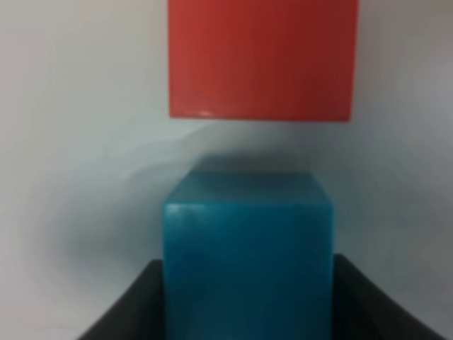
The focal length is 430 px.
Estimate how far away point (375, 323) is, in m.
0.10
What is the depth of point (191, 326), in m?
0.10
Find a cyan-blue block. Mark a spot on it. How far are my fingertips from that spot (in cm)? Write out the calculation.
Where the fingertips would meet: at (236, 278), depth: about 12.0 cm
Cyan-blue block: at (249, 236), depth: about 10.0 cm
Ahead = object depth - fingertip depth = 10.0 - 12.0 = -2.0 cm
Right of the fingertips: about 0.3 cm
Down from the fingertips: about -1.4 cm
Straight-line distance = sqrt(ahead^2 + right^2 + down^2) = sqrt((-2.0)^2 + 0.3^2 + (-1.4)^2) = 2.5 cm
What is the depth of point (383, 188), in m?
0.14
